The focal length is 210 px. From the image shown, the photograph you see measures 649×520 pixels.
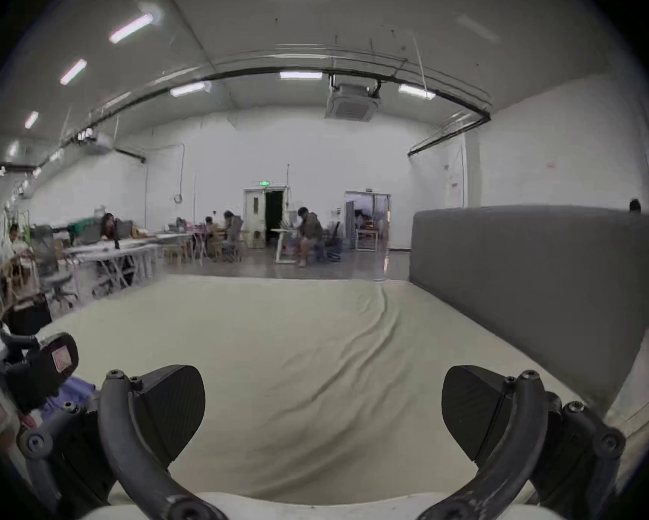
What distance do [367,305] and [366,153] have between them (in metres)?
7.166

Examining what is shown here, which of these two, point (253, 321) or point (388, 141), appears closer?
point (253, 321)

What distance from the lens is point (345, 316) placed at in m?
0.876

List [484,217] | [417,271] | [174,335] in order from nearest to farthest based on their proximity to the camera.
[174,335] → [484,217] → [417,271]

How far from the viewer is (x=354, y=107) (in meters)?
3.470

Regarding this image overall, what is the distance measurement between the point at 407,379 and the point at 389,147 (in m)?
8.030

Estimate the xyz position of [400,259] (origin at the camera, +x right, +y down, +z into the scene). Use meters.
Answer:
(2.217, -0.017, 5.916)

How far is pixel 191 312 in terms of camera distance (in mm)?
800

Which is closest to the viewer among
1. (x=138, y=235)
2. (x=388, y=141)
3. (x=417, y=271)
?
(x=417, y=271)

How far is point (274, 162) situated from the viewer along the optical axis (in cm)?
660.1

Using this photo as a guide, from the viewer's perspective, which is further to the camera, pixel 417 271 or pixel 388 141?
pixel 388 141

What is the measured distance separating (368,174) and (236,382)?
296.08 inches

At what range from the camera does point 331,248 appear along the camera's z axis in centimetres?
522.4

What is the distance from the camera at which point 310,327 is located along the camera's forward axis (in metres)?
0.768

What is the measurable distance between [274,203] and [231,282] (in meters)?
6.132

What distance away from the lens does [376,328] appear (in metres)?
0.761

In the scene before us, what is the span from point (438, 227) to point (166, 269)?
4786 mm

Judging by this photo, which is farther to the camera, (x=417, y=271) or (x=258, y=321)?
(x=417, y=271)

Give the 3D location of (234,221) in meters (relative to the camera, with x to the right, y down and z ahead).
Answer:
(-2.002, -0.871, 4.406)

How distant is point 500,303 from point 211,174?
808.9cm

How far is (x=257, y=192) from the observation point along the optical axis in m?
6.763

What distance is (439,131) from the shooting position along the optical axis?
6646 mm

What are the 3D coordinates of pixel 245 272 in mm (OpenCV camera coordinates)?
(-1445, 226, 3672)
